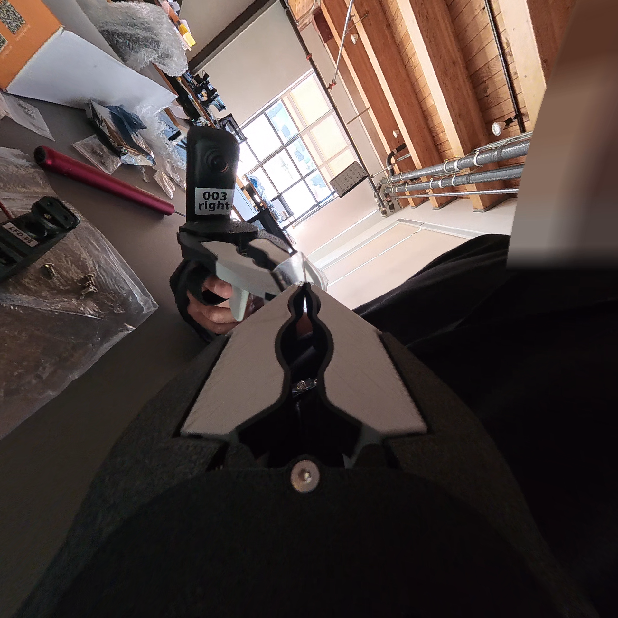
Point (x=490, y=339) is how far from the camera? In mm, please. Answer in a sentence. Point (x=490, y=339) sits about 229 millimetres away.
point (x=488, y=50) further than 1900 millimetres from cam yes
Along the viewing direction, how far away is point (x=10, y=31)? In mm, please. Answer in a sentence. Its depth is about 224 millimetres.
